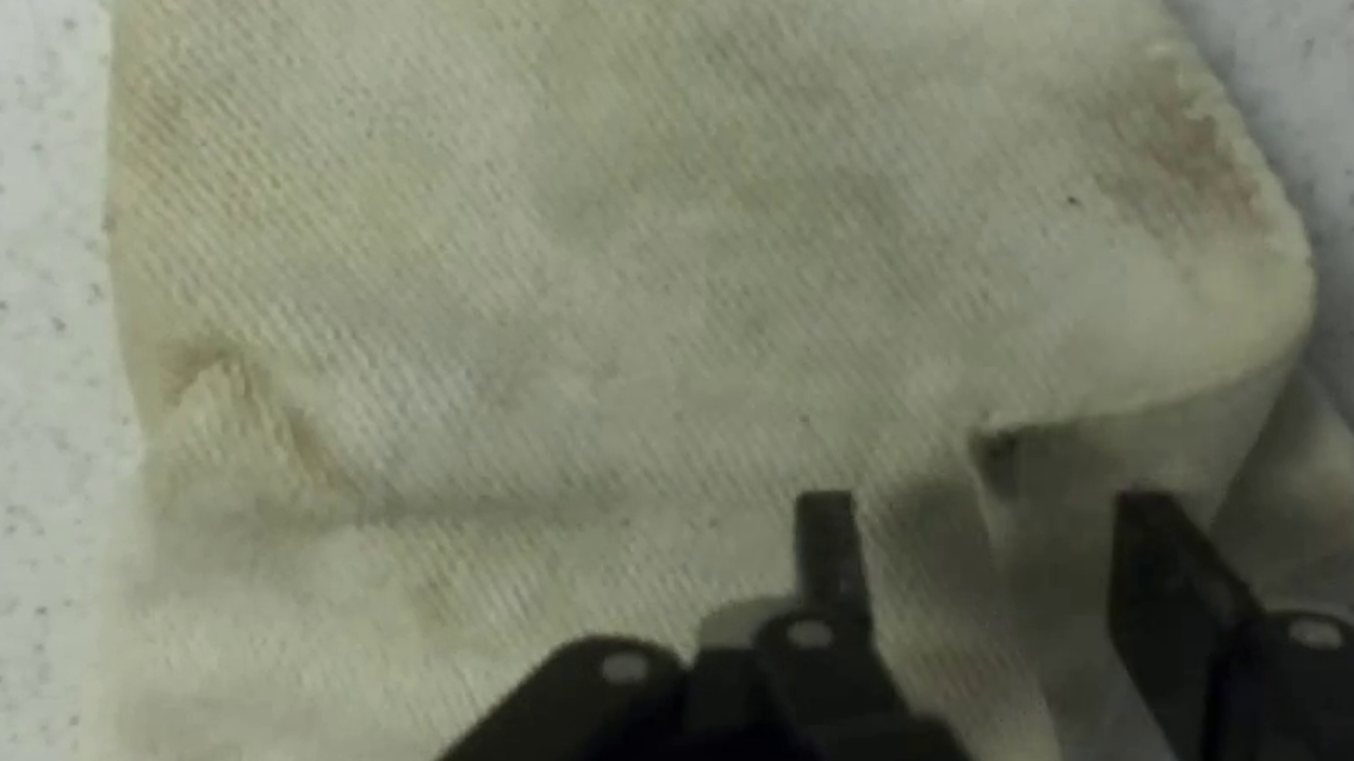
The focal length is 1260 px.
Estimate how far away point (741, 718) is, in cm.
12.0
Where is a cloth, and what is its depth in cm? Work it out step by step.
Position in the image: (698, 186)
Opposite edges: (136, 406), (1325, 406)
Size in pixels = 1325 − 136 = 1189 px
True size ≈ 17.9 cm
Depth = focal length × true size ÷ size in pixels = 1260 × 17.9 ÷ 1189 = 19.0 cm
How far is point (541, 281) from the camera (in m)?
0.190
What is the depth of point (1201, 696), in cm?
13.7
